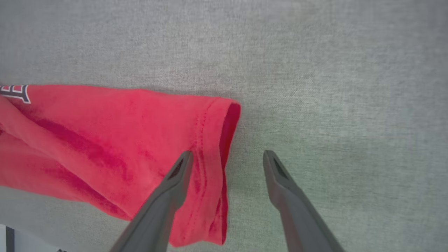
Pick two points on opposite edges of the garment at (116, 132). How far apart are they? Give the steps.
Real size ≈ 10.9 cm
Opposite edges: (108, 213), (121, 89)
Size in the image = sqrt((121 - 108)^2 + (213 - 89)^2) = 125 px
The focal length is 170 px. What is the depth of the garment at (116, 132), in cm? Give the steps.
Distance = focal length * real size / size in the image = 170 * 10.9 / 125 = 14.8 cm
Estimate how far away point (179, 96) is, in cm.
13.0
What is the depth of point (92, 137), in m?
0.154
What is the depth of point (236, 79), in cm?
13.6
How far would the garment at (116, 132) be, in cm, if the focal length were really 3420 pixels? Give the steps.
Distance = focal length * real size / size in the image = 3420 * 10.9 / 125 = 298.2 cm
